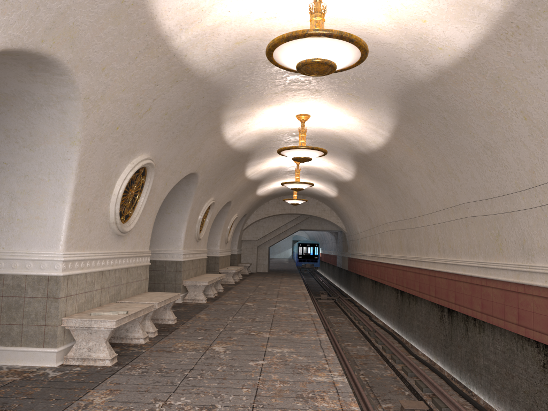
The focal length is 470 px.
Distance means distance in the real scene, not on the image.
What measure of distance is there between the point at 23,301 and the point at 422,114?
5.94 meters

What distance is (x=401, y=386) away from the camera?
8.78 meters

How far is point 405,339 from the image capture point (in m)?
12.5

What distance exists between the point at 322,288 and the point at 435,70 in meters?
24.9

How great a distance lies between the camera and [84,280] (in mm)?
5819

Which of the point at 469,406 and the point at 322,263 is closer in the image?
the point at 469,406

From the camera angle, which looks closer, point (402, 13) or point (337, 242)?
point (402, 13)

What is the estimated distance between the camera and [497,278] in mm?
6942

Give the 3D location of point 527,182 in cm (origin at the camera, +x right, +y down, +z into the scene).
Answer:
(310, -28, 580)

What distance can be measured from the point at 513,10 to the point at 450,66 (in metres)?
1.41

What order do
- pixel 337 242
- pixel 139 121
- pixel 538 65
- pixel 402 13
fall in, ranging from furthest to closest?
pixel 337 242 → pixel 139 121 → pixel 402 13 → pixel 538 65

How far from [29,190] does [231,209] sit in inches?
471

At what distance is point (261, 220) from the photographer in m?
24.7

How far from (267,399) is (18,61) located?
3.62 metres

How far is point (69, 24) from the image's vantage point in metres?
3.77

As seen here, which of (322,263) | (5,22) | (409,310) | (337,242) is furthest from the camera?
(322,263)

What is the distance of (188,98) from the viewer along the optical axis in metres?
6.65

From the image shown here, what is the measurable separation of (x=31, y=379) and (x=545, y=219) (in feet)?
19.2

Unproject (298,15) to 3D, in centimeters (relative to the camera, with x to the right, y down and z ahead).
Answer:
(28, -217, 542)

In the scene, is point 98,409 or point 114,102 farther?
point 114,102

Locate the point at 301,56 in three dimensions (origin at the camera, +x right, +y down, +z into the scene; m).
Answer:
(0.26, -1.41, 4.50)

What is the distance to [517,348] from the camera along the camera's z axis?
259 inches

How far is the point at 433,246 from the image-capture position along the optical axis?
10.1m
